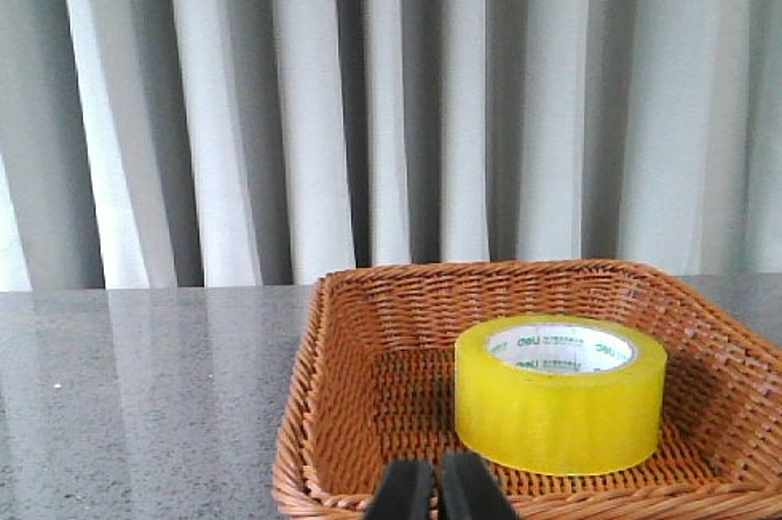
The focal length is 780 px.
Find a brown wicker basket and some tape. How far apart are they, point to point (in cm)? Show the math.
Brown wicker basket: at (774, 468), depth ≈ 35.5 cm
Tape: at (559, 394), depth ≈ 36.8 cm
Gap across the image ≈ 10.0 cm
Depth gap = 36.8 - 35.5 = 1.3 cm
Straight-line distance = √(gap across the image² + depth gap²) = √(10.0² + 1.3²) = 10.1 cm
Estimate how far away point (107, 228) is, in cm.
73.6
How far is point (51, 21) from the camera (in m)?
0.700
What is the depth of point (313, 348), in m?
0.404
